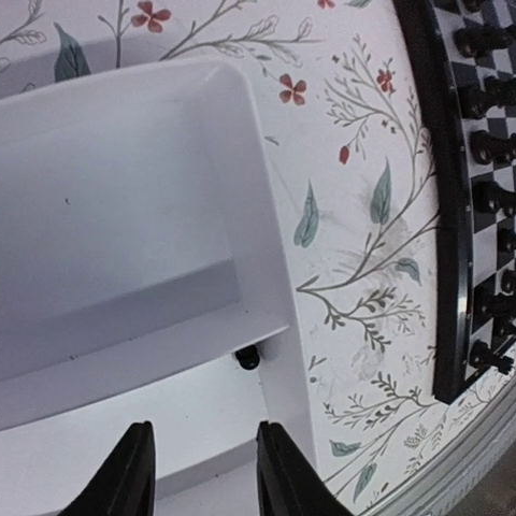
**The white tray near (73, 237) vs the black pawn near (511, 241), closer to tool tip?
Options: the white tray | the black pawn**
the white tray

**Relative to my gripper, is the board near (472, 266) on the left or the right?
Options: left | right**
right

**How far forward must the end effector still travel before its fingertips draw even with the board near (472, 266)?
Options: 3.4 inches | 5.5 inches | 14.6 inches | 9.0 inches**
3.4 inches

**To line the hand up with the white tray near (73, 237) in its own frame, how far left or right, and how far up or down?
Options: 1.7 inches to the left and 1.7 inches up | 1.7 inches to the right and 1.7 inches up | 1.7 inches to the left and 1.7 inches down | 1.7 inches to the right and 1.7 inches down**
1.7 inches to the left and 1.7 inches up

